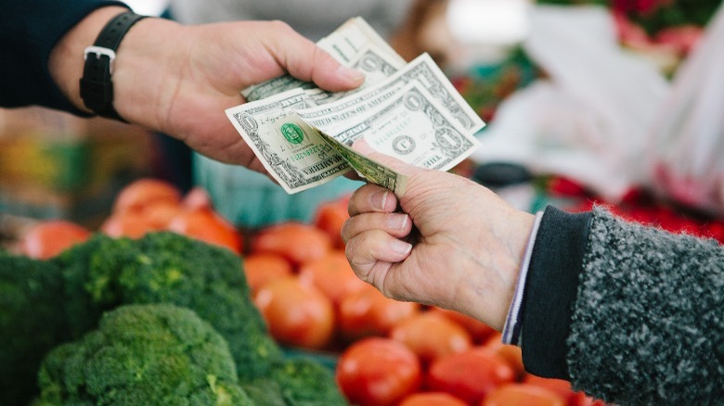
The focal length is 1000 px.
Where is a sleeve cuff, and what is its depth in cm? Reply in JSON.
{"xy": [552, 291], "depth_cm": 56.3}
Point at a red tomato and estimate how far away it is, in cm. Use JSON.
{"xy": [431, 336], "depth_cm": 82.2}
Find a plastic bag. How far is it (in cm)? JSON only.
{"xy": [580, 104], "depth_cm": 122.6}
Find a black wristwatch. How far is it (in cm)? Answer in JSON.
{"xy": [104, 66], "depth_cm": 73.6}
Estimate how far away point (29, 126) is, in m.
1.474
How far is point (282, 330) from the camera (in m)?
0.855
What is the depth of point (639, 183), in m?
1.043
